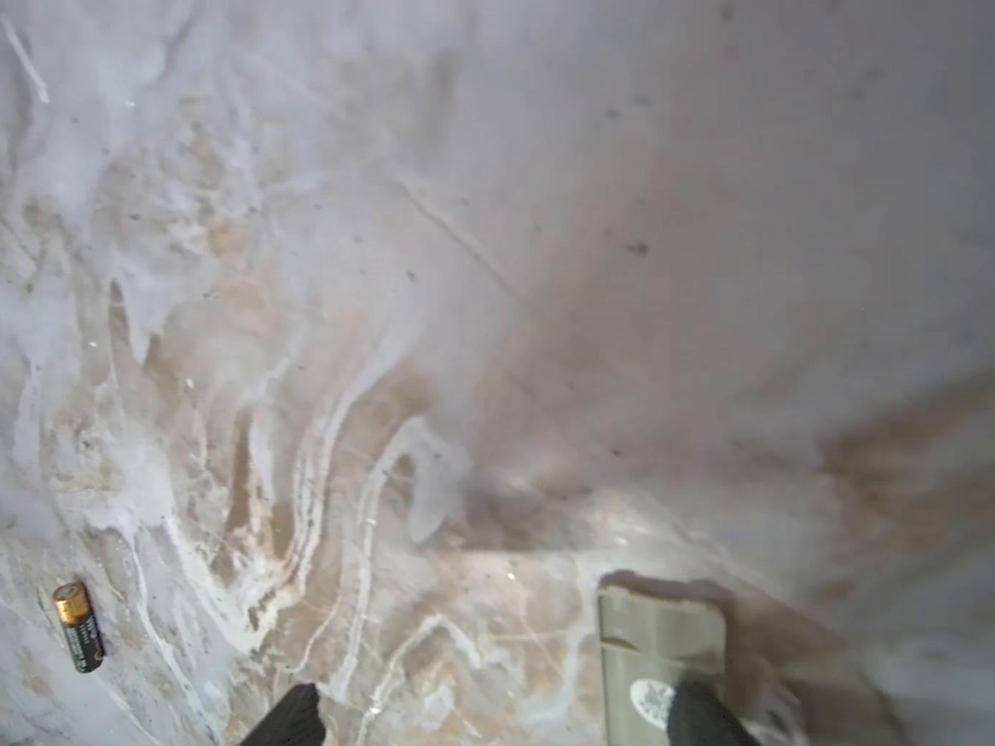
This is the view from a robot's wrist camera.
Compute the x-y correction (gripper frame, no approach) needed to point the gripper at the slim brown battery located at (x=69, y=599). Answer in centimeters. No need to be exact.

18 to the left, 6 down

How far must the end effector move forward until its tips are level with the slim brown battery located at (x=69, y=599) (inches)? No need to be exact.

4

